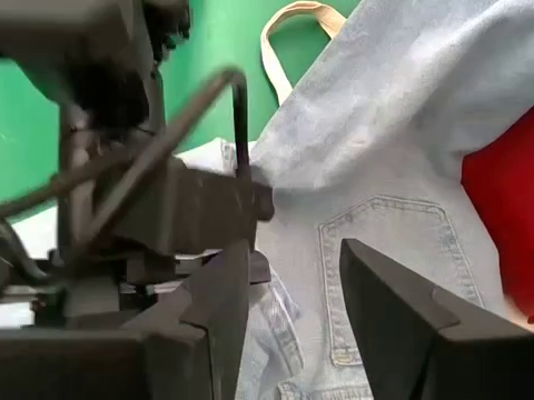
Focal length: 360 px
How far in front of the end effector tip, along its axis, is the garment at pixel (x=434, y=68)?
(1) 22 centimetres
(2) 10 centimetres
(3) 33 centimetres
(4) 15 centimetres
1
Is the fingertip distance to the back pocket at pixel (x=402, y=226) shorter than 50 centimetres?
(1) Yes
(2) No
1
In tool terms, how much left/right and up/down until the tool tip points at the garment at pixel (x=434, y=68)?
(1) left: 13 centimetres, up: 5 centimetres
(2) right: 13 centimetres, down: 5 centimetres
(3) left: 13 centimetres, down: 5 centimetres
(4) right: 13 centimetres, up: 5 centimetres
4
